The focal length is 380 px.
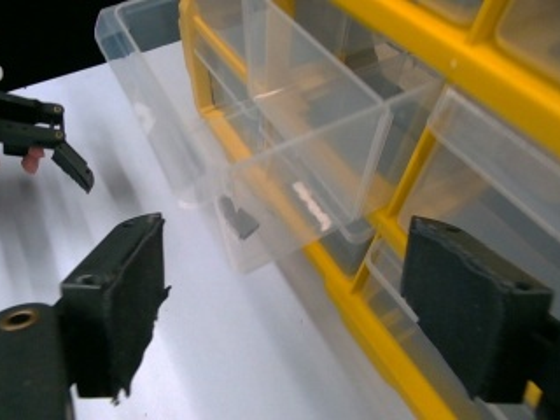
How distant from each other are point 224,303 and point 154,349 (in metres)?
0.06

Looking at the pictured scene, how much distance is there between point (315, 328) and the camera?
0.956 ft

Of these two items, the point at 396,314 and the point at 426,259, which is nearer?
the point at 426,259

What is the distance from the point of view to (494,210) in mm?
149

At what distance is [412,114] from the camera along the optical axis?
0.14 meters

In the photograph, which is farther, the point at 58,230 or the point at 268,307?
the point at 58,230

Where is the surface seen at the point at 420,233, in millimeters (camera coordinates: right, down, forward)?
(34, 6, 96)

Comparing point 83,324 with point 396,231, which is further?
point 396,231

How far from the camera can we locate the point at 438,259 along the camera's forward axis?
0.09m

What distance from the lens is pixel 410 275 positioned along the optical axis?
10.3 cm

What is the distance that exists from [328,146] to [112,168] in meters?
0.30

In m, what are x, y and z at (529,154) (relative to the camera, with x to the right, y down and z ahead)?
(0.074, -0.016, 0.120)

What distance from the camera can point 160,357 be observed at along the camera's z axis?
27.0 centimetres

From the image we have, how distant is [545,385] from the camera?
0.07 metres

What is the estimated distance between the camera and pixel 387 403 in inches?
10.42

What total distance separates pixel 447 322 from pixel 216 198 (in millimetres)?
75

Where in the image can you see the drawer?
(287, 142)

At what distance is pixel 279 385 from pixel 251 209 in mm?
177
